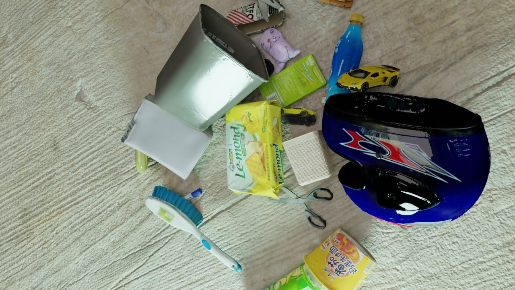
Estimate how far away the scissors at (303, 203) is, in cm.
90.6
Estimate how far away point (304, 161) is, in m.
0.830
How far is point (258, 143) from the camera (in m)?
0.873
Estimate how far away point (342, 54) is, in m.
0.824
